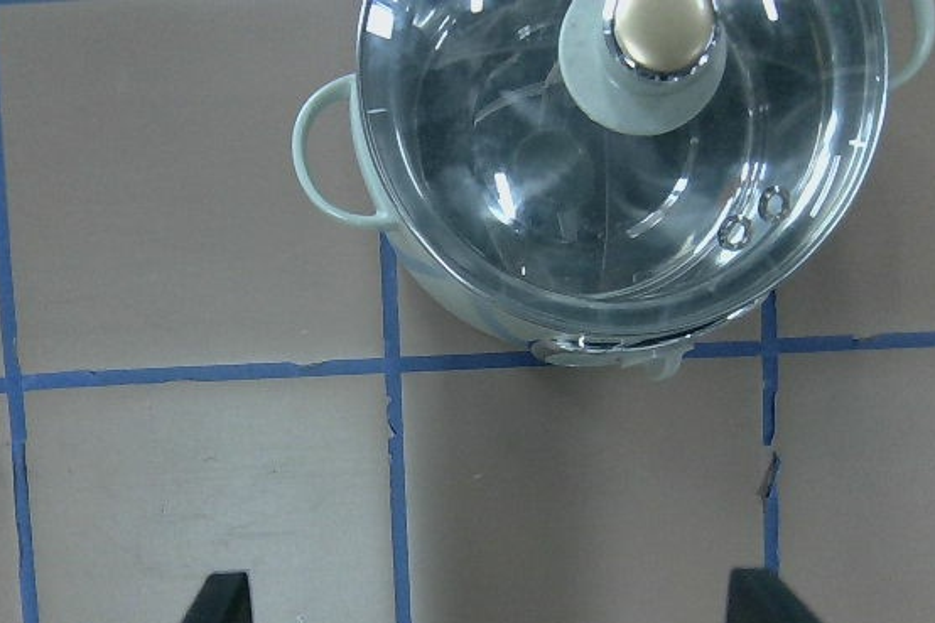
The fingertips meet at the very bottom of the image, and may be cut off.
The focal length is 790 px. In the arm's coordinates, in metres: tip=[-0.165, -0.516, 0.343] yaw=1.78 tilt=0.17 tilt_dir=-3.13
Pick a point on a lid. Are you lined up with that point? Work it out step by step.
Lid: at (598, 232)
Going straight down, the gripper lands at: (443, 444)
Gap right in the image ≈ 0.084 m
Gap up in the image ≈ 0.121 m
Image right, in the arm's axes = (cos(yaw), sin(yaw)) = (cos(1.78), sin(1.78)) = (-0.208, 0.978)
Image up, in the arm's axes = (-sin(yaw), cos(yaw)) = (-0.978, -0.208)
Move = gap right × image right + gap up × image up = 0.084 × (-0.208, 0.978) + 0.121 × (-0.978, -0.208) = (-0.136, 0.057) m
Goal = tip + move = (-0.165, -0.516) + (-0.136, 0.057) = (-0.301, -0.459) m
Length of the move = √((-0.136)² + 0.057²) = 0.147 m
Lined up (within 0.02 m)? 0.147 ≥ 0.02, so no
